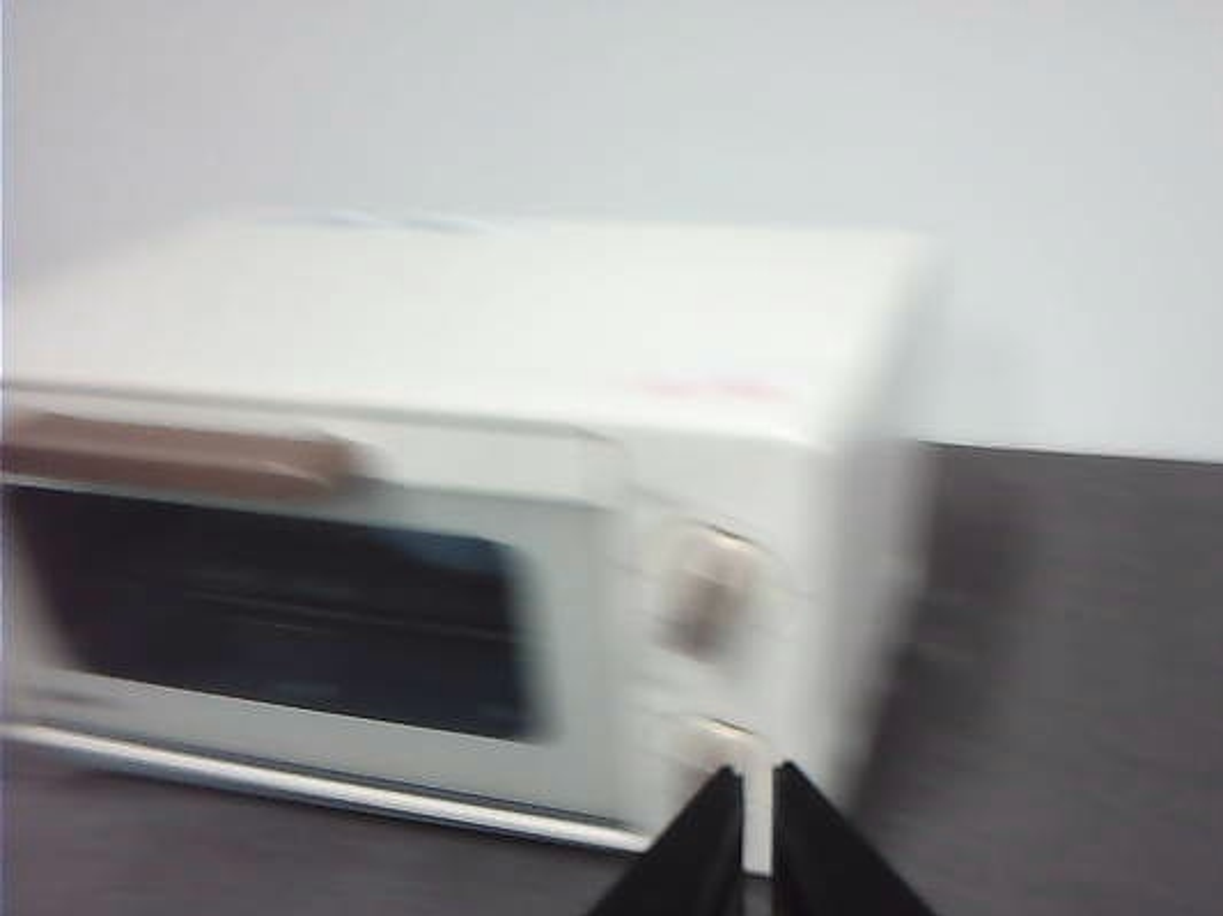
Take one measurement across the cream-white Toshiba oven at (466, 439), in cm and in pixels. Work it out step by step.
Physical size: about 26.2 cm
Endpoints: (454, 819), (474, 223)
Size in pixels = sqrt((474 - 454)^2 + (819 - 223)^2) = 596 px
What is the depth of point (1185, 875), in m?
0.401
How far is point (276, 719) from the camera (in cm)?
40.4
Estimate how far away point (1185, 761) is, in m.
0.455
